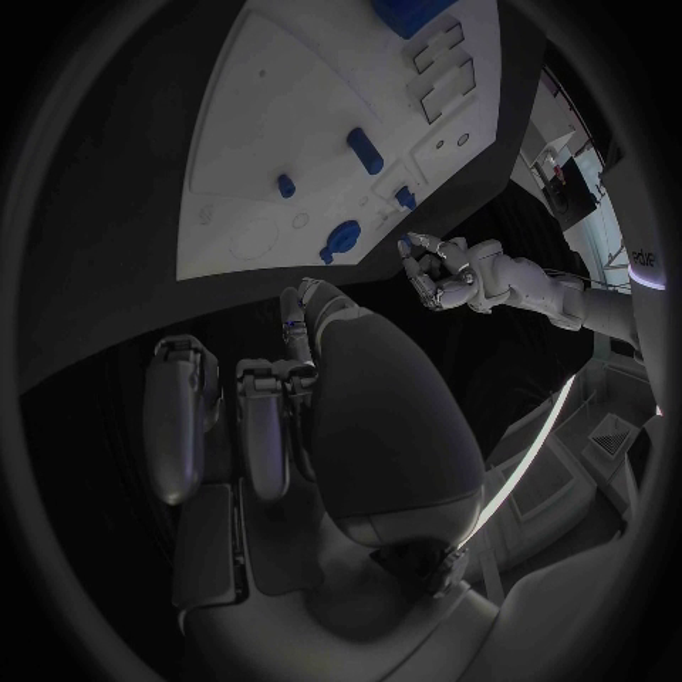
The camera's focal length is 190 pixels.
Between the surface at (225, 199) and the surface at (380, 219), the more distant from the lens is the surface at (380, 219).
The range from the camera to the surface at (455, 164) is 241 mm.
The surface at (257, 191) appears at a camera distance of 139 mm.
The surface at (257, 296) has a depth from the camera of 348 mm.
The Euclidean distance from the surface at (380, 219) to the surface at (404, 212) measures 67 mm.
